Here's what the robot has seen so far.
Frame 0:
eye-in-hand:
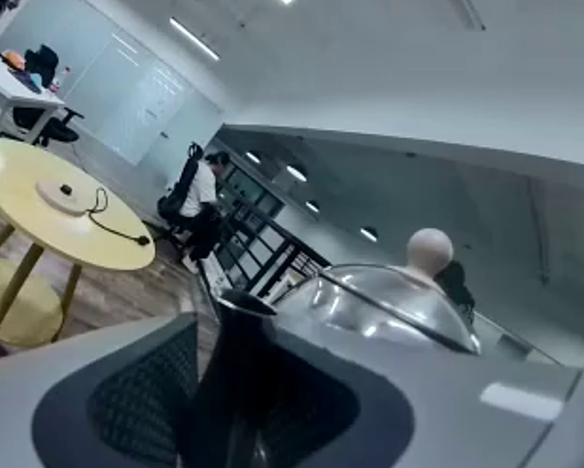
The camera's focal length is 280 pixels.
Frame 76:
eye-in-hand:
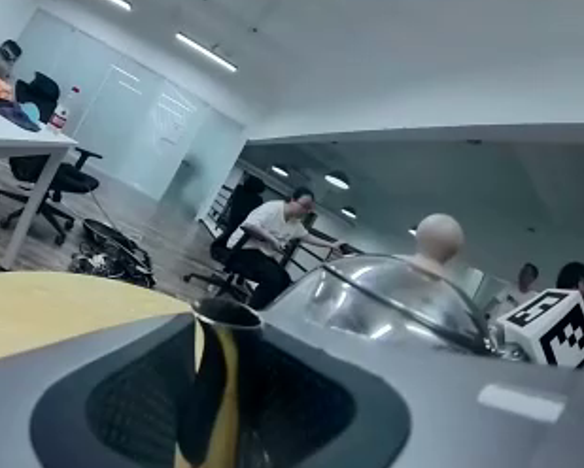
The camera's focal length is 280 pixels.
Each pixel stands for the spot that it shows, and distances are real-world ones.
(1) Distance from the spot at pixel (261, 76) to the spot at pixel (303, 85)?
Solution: 1.39 m.
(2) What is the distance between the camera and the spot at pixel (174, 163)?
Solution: 5.13 m.
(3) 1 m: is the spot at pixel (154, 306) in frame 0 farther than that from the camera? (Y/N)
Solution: Y.
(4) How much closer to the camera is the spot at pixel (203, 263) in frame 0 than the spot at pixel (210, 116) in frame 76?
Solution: 2.11 m.
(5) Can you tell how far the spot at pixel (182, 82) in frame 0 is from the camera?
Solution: 5.21 m.
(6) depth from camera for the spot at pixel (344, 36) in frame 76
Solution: 3.35 m.
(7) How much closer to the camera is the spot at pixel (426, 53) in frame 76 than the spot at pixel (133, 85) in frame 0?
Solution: 2.21 m.
